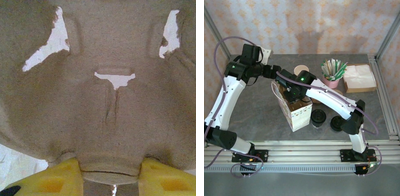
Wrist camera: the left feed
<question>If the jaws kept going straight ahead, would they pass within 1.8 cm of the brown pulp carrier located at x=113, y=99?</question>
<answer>nope</answer>
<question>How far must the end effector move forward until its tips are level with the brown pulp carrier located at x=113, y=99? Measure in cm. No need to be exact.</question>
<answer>2</answer>
